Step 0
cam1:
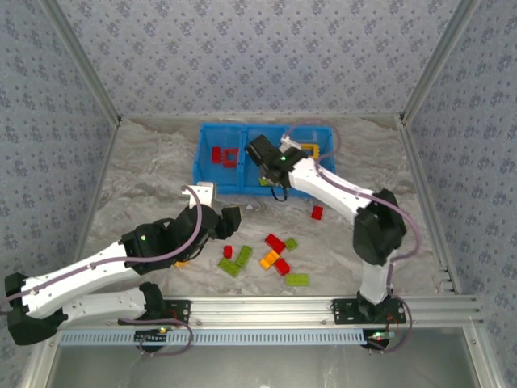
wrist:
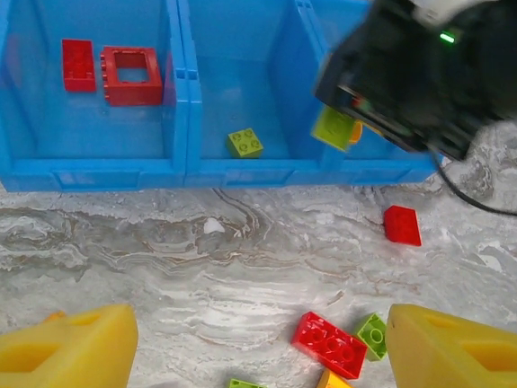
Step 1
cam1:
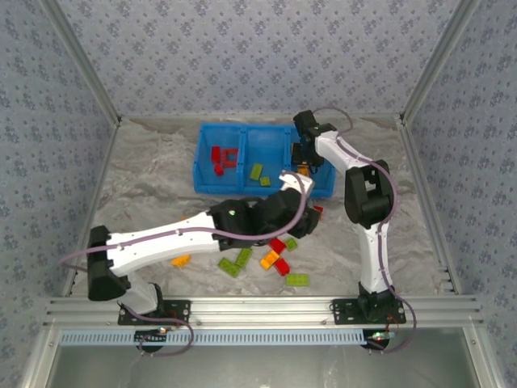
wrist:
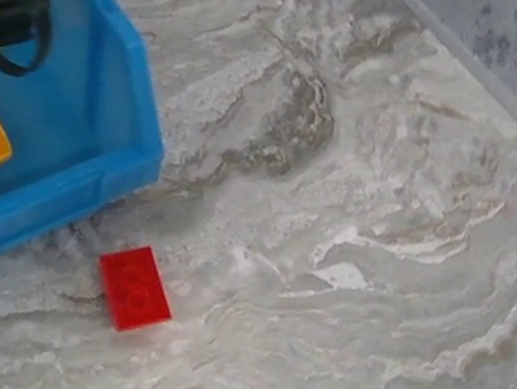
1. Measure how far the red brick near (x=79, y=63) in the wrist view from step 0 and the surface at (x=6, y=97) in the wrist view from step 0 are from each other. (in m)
approximately 0.141 metres
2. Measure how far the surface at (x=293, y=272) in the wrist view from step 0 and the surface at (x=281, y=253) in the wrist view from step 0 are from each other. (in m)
approximately 0.023 metres
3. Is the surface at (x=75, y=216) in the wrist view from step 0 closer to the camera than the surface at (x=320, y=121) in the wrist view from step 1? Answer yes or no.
yes
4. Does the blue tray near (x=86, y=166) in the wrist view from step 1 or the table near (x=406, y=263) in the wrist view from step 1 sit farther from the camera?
the table
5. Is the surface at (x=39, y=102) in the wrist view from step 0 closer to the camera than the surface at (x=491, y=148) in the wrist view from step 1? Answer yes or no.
yes
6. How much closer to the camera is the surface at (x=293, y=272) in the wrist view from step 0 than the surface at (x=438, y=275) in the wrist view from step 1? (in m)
0.075 metres
